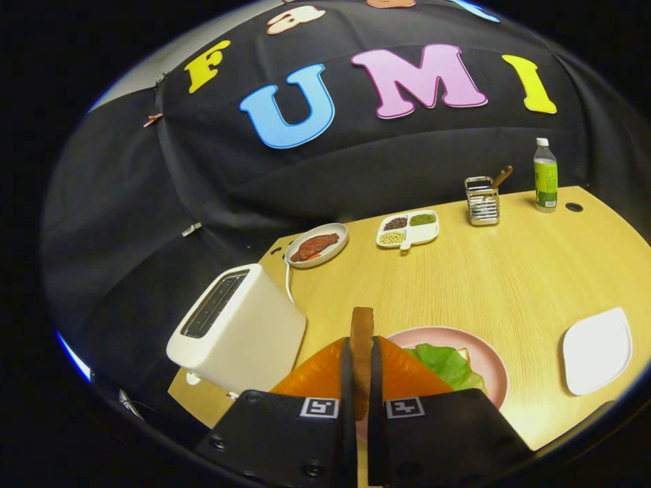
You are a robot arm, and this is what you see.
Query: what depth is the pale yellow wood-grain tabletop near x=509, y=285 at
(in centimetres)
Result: 25.0 cm.
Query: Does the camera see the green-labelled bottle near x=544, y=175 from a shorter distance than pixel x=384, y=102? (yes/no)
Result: Yes.
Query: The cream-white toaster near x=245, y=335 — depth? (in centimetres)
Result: 23.8 cm.
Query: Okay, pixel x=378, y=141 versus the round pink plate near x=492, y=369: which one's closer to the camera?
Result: The round pink plate near x=492, y=369.
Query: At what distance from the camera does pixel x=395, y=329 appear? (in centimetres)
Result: 28.5 cm.
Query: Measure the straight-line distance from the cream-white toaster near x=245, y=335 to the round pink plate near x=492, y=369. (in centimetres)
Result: 29.4 cm.
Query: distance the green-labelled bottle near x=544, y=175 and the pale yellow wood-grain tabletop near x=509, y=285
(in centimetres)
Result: 33.2 cm.
